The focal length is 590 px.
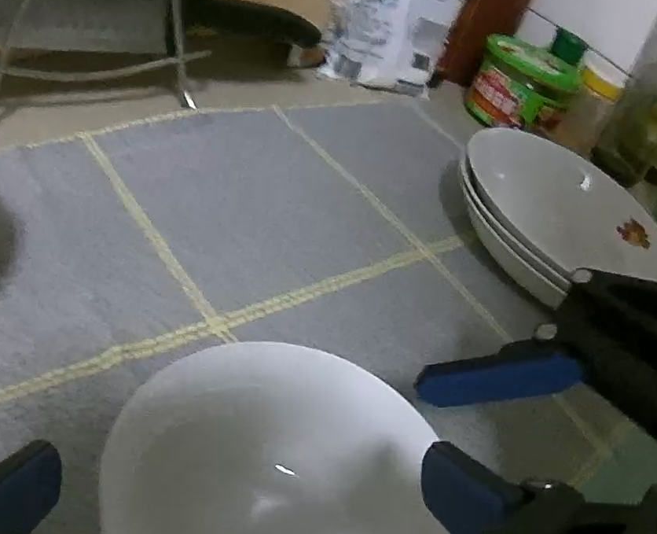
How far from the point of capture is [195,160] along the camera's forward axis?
1.123 ft

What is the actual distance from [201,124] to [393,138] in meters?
0.154

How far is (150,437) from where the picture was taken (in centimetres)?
15.6

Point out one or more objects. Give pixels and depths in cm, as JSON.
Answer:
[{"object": "plain white bowl", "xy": [266, 481], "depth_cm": 18.7}, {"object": "grey mat", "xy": [250, 222], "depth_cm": 31.5}]

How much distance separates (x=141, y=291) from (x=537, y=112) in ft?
1.362

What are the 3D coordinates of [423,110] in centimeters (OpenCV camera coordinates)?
(8.8, -14.1, 51.3)

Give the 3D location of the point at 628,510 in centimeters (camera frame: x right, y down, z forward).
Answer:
(5.4, 4.1, 8.6)

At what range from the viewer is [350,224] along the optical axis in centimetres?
34.4

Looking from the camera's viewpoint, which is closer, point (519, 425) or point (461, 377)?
point (461, 377)

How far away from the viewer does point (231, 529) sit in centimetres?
17.5

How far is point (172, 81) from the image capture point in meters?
0.415

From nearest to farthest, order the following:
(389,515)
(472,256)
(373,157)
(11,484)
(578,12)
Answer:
1. (11,484)
2. (389,515)
3. (472,256)
4. (373,157)
5. (578,12)

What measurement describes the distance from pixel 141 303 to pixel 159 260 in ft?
0.098

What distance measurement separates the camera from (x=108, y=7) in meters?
0.304

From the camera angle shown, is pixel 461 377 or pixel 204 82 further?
pixel 204 82

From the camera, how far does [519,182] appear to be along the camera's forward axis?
0.423m

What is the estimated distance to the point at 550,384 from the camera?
178 mm

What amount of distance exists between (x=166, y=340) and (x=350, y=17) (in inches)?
13.56
